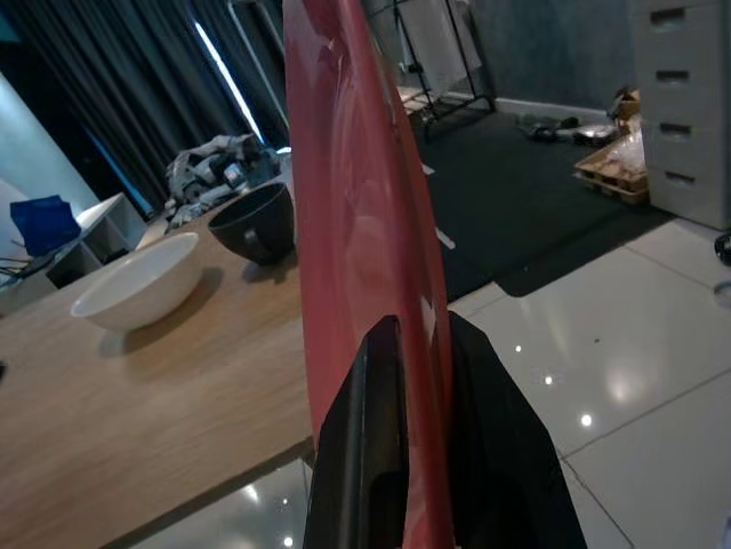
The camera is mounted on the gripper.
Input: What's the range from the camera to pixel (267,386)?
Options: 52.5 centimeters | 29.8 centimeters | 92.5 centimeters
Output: 29.8 centimeters
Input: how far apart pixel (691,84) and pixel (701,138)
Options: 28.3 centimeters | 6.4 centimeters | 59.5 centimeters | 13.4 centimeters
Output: 13.4 centimeters
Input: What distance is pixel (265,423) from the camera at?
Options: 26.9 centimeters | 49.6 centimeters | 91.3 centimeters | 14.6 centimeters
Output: 26.9 centimeters
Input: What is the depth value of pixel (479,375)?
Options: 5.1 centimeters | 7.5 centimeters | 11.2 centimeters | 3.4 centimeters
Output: 7.5 centimeters
